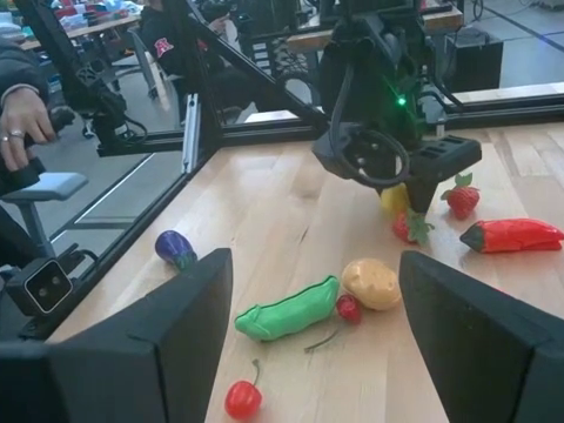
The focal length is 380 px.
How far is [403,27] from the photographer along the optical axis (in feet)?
1.075

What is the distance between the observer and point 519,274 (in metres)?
0.337

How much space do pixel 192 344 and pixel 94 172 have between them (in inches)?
144.94

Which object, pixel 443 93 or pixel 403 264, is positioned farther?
pixel 443 93

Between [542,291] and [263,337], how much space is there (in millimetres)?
237

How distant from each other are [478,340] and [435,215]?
39.3 centimetres

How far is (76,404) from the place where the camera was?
0.133ft

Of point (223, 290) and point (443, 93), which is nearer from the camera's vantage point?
point (223, 290)

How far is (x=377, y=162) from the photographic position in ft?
1.252

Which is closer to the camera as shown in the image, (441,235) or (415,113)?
(415,113)

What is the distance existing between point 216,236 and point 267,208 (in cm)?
8.1

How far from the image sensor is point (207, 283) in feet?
0.266

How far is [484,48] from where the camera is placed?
2270mm

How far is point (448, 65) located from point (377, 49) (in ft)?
7.870

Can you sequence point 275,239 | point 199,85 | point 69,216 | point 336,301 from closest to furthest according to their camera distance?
point 336,301, point 275,239, point 199,85, point 69,216

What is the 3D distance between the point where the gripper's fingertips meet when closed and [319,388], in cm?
20.8

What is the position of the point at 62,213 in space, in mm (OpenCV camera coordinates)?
(-1627, 13, 2807)

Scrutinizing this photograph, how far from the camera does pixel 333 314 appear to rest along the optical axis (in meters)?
0.338

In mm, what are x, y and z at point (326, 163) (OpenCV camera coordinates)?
(44, -47, 379)

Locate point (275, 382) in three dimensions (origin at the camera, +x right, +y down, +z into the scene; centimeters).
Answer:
(-0.5, 13.3, 29.4)

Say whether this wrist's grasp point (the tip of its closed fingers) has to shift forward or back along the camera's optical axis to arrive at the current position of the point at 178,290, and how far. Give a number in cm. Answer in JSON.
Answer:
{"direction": "back", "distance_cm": 3.2}

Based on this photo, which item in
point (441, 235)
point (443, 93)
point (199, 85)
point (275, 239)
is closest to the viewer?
point (441, 235)

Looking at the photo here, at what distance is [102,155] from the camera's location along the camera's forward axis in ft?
2.724

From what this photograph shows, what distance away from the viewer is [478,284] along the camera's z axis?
0.080 m

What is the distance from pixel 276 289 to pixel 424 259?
0.296 metres

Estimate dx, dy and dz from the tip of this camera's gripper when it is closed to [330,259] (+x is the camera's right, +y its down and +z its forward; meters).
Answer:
(0.041, 0.033, 0.297)

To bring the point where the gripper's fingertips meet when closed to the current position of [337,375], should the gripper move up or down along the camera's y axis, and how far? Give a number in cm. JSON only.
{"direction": "down", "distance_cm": 10.7}
